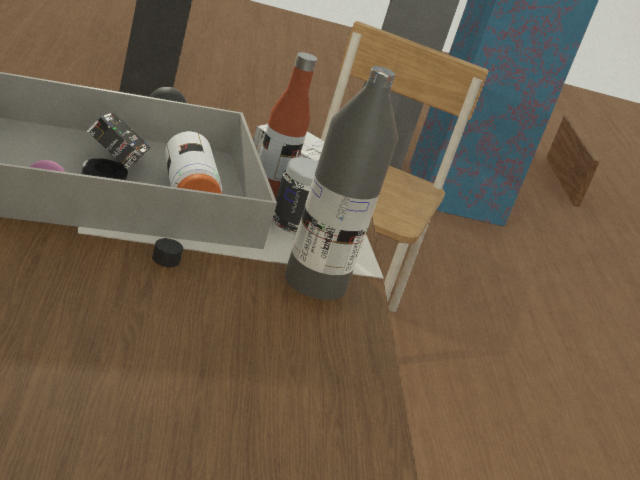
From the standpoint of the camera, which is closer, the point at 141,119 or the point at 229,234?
the point at 229,234

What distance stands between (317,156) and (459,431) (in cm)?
143.7

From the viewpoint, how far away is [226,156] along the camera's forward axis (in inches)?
63.63

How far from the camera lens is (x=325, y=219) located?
4.144ft

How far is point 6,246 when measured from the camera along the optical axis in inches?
48.19

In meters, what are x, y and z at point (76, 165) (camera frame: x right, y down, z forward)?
(-0.356, -0.109, 1.447)

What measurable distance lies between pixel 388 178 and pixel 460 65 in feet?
1.29

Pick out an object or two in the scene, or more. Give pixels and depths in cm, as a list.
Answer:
- cylinder (167,252): 127.3 cm
- bottle (344,191): 124.0 cm

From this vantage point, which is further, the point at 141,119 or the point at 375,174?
the point at 141,119

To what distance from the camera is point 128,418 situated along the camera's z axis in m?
1.01

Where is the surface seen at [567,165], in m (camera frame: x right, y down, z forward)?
(1.157, -0.348, 4.630)

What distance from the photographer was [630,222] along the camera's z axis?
448.5 centimetres

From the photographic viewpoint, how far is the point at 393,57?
291.8 cm

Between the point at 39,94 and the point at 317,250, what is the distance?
0.53 metres

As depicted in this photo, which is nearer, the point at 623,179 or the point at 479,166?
the point at 479,166

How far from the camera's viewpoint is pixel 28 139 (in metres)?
1.48

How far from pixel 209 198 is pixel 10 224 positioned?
258mm

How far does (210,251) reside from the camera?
4.415 feet
